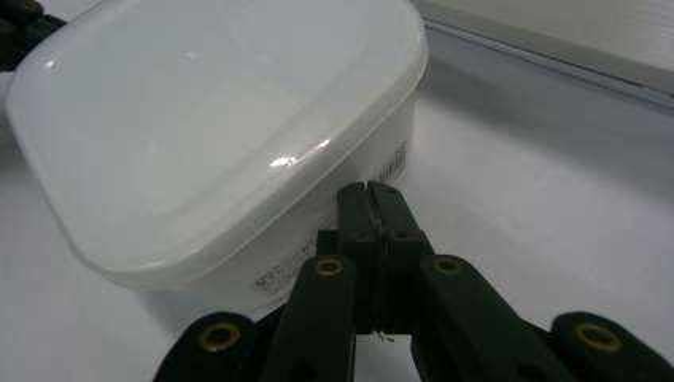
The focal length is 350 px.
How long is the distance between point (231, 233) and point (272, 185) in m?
0.016

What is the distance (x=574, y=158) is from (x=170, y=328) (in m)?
0.174

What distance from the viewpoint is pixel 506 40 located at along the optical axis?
162mm

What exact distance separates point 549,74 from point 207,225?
6.38 inches

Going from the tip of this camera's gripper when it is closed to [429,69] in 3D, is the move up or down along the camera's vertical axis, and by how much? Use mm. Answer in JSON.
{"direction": "up", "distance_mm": 68}

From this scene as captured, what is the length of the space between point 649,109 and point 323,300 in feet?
0.531

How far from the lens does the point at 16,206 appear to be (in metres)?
0.181

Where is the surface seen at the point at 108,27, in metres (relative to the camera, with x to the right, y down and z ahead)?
(-0.085, -0.061, 0.128)

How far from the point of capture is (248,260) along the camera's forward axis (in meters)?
0.104

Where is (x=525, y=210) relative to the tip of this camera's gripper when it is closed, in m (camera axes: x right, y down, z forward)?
(0.063, 0.001, 0.019)

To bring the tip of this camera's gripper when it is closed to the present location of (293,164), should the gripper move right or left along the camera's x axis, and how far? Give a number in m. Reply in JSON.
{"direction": "left", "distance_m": 0.020}

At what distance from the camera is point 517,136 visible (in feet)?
0.483

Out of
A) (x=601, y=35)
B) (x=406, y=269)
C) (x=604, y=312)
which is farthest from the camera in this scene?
(x=601, y=35)

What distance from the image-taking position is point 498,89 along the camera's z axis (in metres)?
0.160

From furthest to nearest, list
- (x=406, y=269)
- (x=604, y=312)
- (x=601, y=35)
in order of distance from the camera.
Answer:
1. (x=601, y=35)
2. (x=604, y=312)
3. (x=406, y=269)

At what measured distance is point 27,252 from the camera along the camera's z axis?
0.165 m

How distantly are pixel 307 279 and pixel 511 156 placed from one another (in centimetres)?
11.3

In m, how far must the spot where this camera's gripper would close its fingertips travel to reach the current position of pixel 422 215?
0.037

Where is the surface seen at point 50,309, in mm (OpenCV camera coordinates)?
(-124, 51, 148)

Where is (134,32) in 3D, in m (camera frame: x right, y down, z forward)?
(-0.074, -0.058, 0.126)

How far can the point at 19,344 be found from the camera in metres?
0.143

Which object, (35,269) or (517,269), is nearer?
(517,269)

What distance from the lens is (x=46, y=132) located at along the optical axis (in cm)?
11.1

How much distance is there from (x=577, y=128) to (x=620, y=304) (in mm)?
71

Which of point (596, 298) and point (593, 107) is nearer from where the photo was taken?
point (596, 298)

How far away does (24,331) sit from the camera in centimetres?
14.5

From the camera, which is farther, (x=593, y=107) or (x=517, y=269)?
(x=593, y=107)
